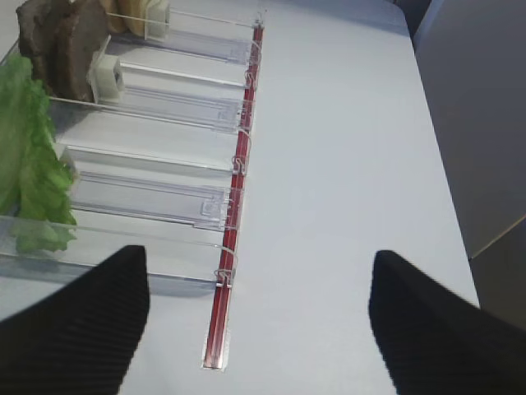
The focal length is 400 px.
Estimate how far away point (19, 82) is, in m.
0.248
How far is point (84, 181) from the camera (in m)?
0.328
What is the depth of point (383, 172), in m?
0.385
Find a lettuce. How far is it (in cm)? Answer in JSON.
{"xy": [35, 180], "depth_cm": 25.2}
